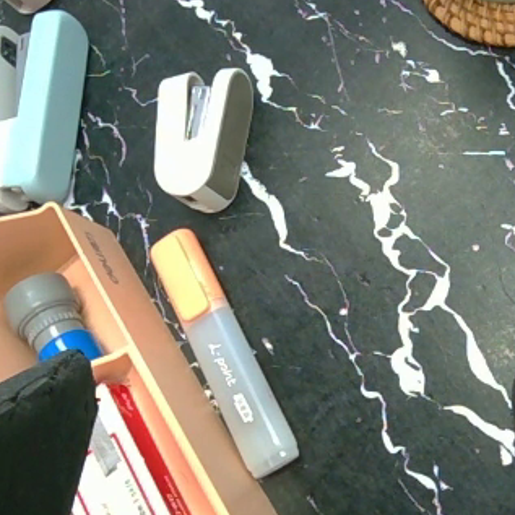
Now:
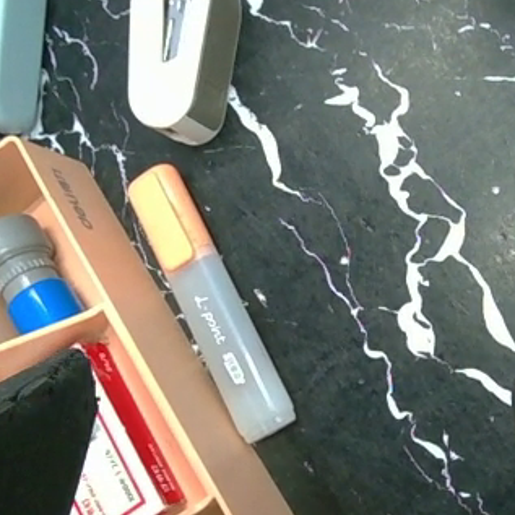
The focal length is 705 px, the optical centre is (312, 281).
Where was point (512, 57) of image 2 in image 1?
[487, 135]
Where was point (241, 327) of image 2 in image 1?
[250, 372]
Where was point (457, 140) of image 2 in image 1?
[441, 205]
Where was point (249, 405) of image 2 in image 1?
[257, 442]
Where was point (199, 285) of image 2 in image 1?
[212, 334]
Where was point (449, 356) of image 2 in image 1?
[437, 395]
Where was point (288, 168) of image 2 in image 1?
[293, 231]
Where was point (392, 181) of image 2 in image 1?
[385, 241]
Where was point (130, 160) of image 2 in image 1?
[153, 226]
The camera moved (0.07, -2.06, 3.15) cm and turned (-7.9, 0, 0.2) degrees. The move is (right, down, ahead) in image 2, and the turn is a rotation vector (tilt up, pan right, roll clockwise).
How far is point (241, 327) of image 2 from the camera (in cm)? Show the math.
Same point in image 1: (250, 372)
Lens distortion: small
Without the rotation = (250, 372) rotated by (7.9, 0, -0.2) degrees = (251, 275)
Parallax in y = 275 - 327 = -52 px
Pixels from centre = 275 - 281 = -6 px
Depth = (focal length * move down - pixels from centre * move ahead) / parallax = (705 * (-2.06) - (-6) * 3.15) / (-52) = (-1452.3 - (-18.9)) / (-52) = -1433.4 / (-52) = 27.6 cm
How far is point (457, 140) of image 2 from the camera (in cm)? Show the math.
Same point in image 1: (441, 205)
Lens distortion: small
Without the rotation = (441, 205) rotated by (7.9, 0, -0.2) degrees = (444, 104)
Parallax in y = 104 - 140 = -36 px
Pixels from centre = 104 - 281 = -177 px
Depth = (focal length * move down - pixels from centre * move ahead) / parallax = (705 * (-2.06) - (-177) * 3.15) / (-36) = (-1452.3 - (-557.55)) / (-36) = -894.75 / (-36) = 24.9 cm
